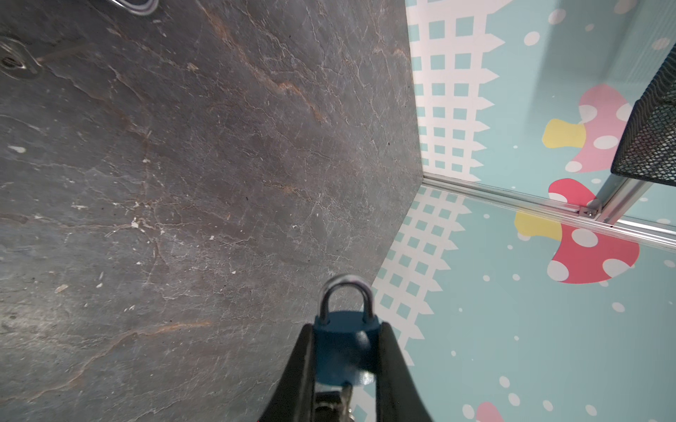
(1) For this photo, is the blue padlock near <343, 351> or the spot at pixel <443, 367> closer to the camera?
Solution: The blue padlock near <343, 351>
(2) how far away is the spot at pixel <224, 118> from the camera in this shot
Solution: 22.1 centimetres
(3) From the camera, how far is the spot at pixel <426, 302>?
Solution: 61.3 centimetres
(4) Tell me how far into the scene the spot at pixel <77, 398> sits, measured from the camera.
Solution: 18.6 centimetres
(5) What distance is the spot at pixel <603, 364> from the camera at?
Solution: 45.1 centimetres
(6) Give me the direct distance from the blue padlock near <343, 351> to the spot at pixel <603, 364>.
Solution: 66.3 centimetres
